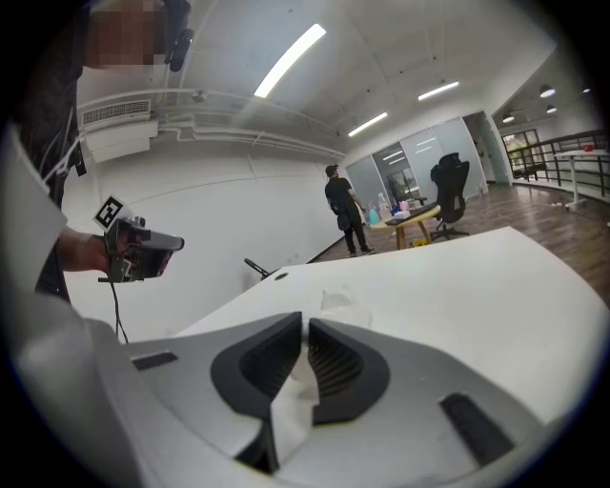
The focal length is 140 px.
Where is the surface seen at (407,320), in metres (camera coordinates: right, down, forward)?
(0.158, 0.121, 0.177)

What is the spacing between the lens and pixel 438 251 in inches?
11.40

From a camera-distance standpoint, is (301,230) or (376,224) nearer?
(376,224)

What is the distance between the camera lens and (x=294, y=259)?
2975 millimetres

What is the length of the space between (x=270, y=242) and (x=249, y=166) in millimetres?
1645

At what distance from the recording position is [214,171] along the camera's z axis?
2162 millimetres

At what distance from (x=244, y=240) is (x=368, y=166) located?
189.41 inches

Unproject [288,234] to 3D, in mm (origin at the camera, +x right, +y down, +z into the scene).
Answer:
(-341, -148, 3008)

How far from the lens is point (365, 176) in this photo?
15.660 ft

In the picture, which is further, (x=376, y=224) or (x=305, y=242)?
(x=305, y=242)

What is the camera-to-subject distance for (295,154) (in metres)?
3.737

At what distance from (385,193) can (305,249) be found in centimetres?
361.3

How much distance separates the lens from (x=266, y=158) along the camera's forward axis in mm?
3006

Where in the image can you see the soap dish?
[338,303]

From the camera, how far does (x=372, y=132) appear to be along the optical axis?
13.051ft

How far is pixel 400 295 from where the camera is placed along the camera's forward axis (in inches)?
9.16

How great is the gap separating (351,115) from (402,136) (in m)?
1.771

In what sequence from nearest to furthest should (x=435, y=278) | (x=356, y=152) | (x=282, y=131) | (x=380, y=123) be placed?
1. (x=435, y=278)
2. (x=282, y=131)
3. (x=380, y=123)
4. (x=356, y=152)
